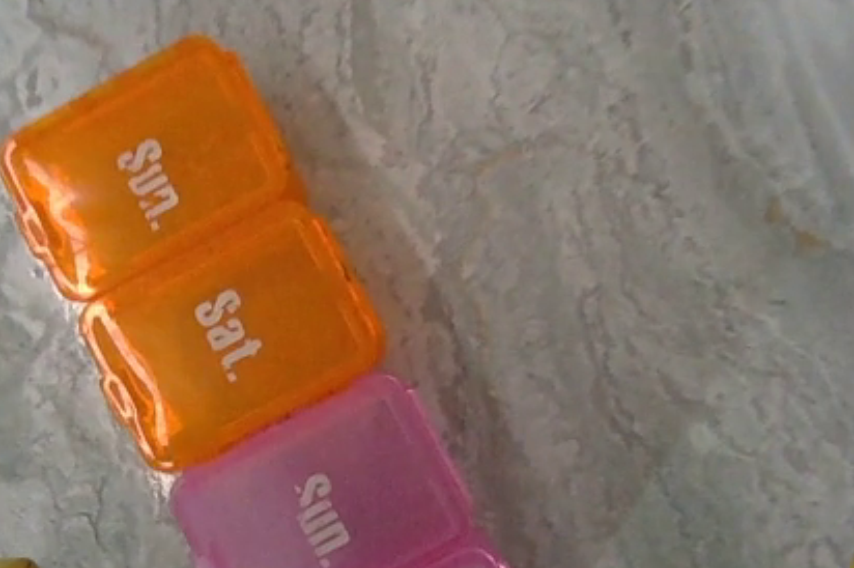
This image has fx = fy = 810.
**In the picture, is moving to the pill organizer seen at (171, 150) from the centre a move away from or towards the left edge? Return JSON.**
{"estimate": "towards"}

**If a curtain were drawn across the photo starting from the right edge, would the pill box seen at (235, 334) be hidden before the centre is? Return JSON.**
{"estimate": "no"}

